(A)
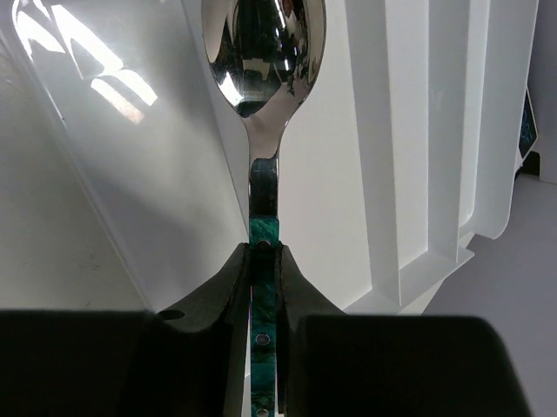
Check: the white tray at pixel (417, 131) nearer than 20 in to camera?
yes

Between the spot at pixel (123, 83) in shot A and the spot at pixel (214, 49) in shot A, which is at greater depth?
the spot at pixel (123, 83) in shot A

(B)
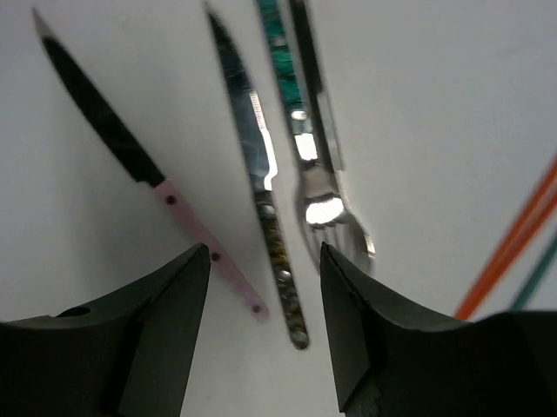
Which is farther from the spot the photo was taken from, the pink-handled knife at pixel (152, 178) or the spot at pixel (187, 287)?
the pink-handled knife at pixel (152, 178)

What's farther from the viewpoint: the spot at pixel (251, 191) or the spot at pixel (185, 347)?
the spot at pixel (251, 191)

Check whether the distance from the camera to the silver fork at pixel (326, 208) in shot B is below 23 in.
yes

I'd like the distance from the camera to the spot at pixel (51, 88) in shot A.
about 5.7 in

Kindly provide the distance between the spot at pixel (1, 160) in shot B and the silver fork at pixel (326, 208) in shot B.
about 8.1 in

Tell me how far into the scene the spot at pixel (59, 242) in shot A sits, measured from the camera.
about 6.6 in

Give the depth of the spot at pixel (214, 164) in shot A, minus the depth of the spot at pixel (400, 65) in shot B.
-1.3 in

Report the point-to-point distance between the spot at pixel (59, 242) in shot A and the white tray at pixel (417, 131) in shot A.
about 10.4 in

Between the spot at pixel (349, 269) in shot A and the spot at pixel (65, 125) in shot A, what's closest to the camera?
the spot at pixel (65, 125) in shot A

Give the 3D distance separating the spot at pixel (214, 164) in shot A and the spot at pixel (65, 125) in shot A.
about 2.9 in

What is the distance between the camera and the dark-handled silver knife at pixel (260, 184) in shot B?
about 8.9 in

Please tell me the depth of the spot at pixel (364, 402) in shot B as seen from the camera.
about 3.0 in

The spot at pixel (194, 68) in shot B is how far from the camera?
about 8.3 in

